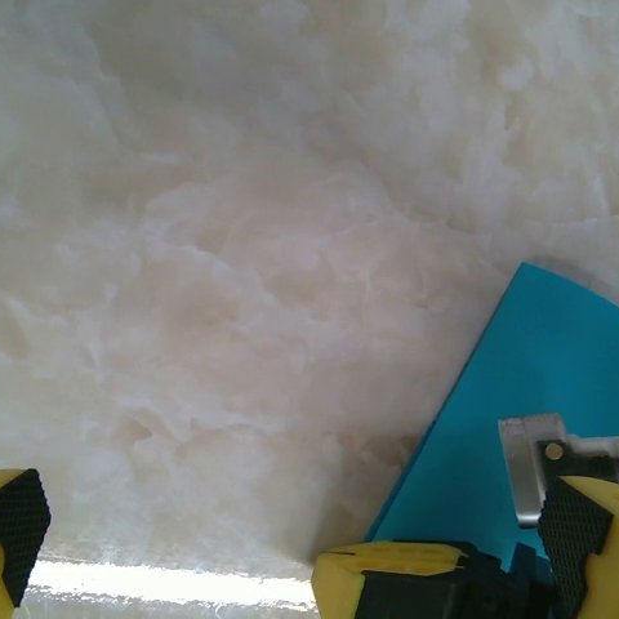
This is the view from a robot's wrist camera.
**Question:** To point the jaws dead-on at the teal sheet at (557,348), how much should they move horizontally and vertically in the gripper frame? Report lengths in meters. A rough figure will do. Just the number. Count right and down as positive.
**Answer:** [0.15, 0.07]

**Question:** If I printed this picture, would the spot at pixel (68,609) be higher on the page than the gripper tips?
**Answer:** no

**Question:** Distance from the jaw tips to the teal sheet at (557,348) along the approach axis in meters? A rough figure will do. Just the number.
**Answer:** 0.18

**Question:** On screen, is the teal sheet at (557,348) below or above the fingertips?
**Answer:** above

